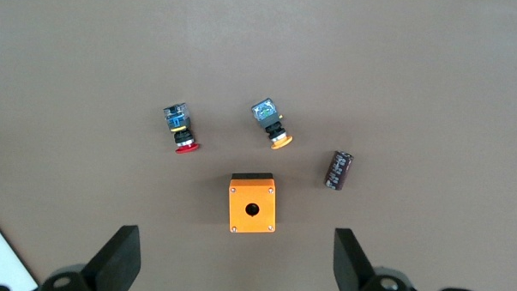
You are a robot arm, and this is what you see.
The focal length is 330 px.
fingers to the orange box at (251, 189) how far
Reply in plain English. Straight-line range from the fingertips to the orange box: 36.1cm.
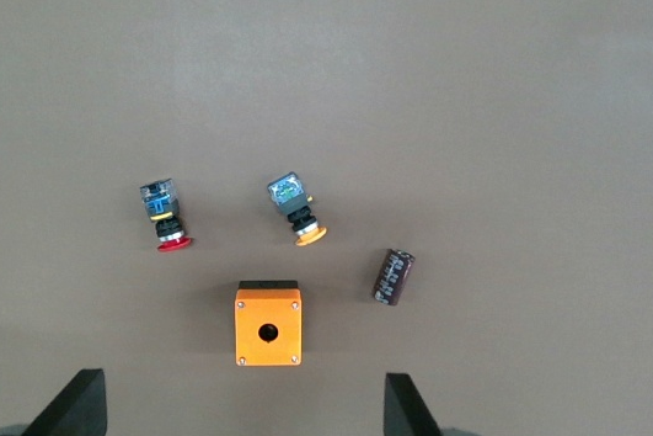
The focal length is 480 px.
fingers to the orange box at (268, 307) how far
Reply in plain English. Straight-line range from the fingertips to the orange box: 35.7cm.
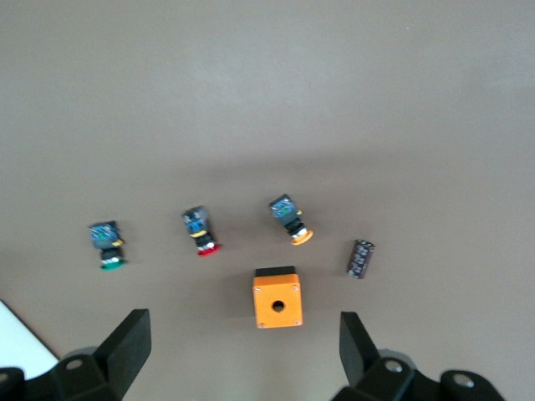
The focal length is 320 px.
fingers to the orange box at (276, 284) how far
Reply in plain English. Straight-line range from the fingertips to the orange box: 35.9cm.
